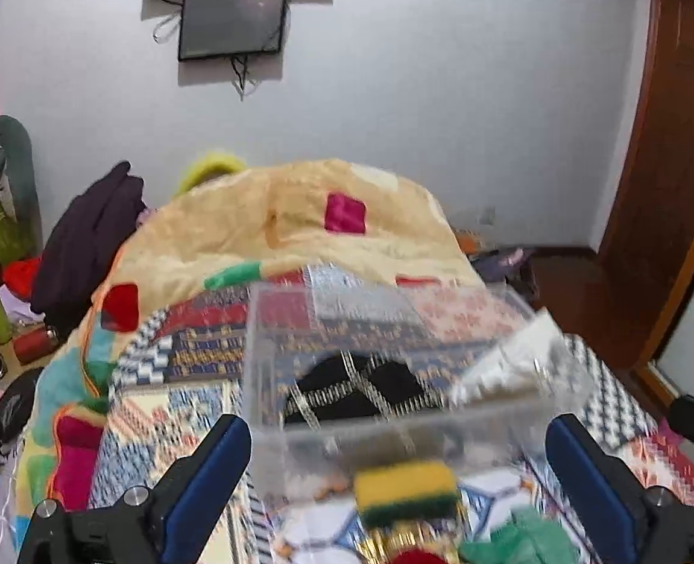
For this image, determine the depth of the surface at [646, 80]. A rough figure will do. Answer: The depth of the surface at [646, 80] is 1.3 m.
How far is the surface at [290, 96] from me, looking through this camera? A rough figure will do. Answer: In camera coordinates, the surface at [290, 96] has a depth of 1.3 m.
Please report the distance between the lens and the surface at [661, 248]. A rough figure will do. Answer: The distance between the lens and the surface at [661, 248] is 1.4 m.
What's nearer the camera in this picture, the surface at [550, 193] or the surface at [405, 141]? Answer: In the depth comparison of the surface at [550, 193] and the surface at [405, 141], the closer one is the surface at [405, 141].
